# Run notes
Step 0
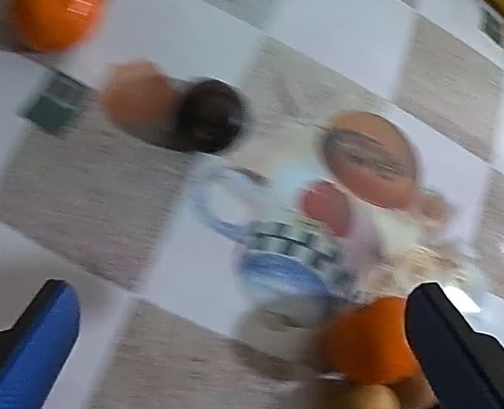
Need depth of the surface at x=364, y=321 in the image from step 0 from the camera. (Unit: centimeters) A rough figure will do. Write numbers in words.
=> fifteen centimetres
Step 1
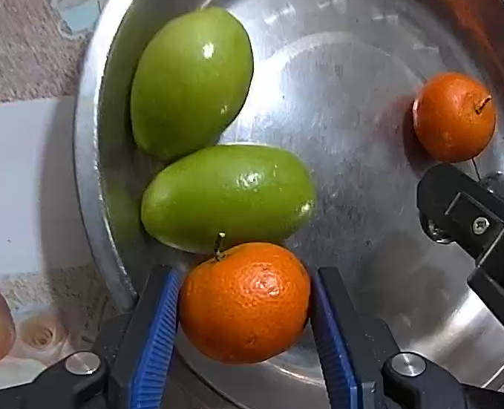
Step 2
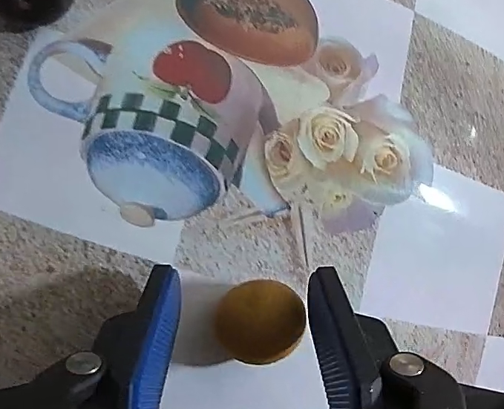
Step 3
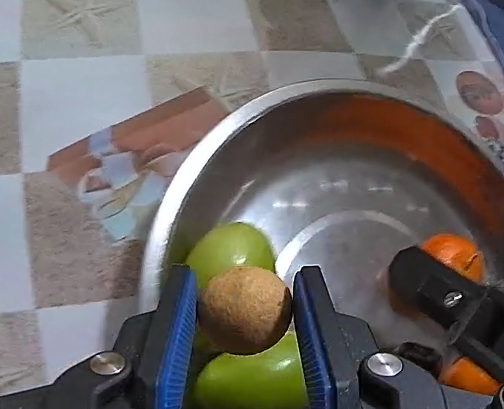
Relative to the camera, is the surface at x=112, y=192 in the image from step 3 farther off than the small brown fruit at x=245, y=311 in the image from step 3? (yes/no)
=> yes
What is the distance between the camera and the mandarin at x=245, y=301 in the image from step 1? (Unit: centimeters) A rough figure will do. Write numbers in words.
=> ten centimetres
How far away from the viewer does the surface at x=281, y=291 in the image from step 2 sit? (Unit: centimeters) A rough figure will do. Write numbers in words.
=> thirteen centimetres
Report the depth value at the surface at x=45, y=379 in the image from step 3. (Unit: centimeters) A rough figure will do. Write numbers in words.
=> sixteen centimetres
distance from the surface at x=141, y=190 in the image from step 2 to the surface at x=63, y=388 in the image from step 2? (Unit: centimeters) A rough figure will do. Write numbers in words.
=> eight centimetres
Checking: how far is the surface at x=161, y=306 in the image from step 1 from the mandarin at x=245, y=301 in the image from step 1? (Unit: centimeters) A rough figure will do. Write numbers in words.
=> two centimetres
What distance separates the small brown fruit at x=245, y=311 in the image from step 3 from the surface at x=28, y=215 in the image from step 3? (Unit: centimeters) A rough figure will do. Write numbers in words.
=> twelve centimetres
